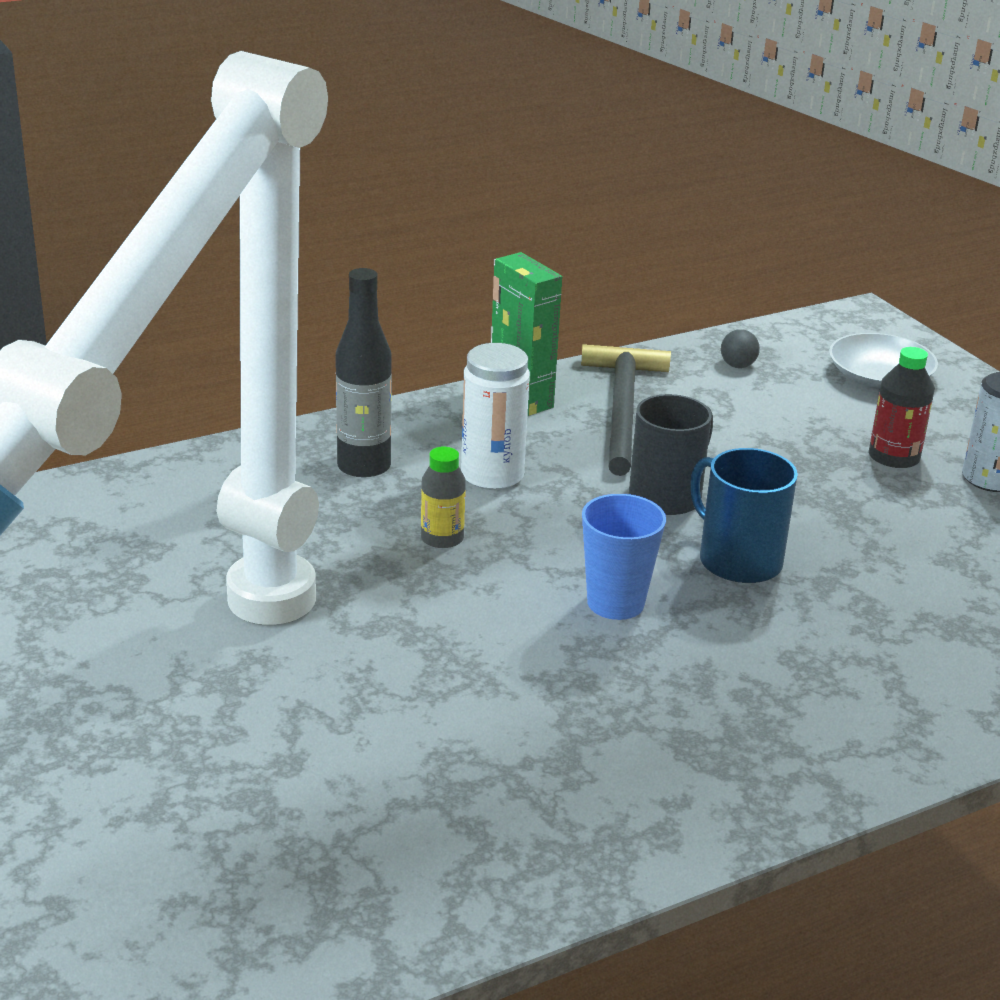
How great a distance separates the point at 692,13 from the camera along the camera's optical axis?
5.194m

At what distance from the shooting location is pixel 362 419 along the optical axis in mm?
1787

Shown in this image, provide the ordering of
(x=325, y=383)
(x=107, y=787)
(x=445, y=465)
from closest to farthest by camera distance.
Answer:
(x=107, y=787) → (x=445, y=465) → (x=325, y=383)

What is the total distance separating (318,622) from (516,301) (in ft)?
1.657

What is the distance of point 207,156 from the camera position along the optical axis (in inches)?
50.93

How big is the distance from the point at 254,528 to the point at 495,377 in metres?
0.337

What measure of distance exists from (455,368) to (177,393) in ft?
1.902

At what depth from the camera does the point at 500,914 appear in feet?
4.211

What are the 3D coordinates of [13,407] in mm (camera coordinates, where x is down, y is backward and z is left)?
(-64, -1147, 338)

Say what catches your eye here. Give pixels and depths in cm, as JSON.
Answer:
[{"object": "ball", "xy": [740, 348], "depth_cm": 205.2}, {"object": "bowl", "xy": [873, 356], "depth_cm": 211.2}]

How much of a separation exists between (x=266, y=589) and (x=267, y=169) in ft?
1.359

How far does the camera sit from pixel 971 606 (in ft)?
5.450

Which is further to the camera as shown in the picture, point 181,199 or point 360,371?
point 360,371

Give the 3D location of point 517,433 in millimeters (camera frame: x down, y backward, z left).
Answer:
(-72, -1780, -19)

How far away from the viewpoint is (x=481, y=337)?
142.28 inches

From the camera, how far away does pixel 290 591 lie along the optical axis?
5.174ft

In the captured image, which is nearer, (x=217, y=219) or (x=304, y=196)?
(x=217, y=219)

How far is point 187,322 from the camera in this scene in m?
3.620
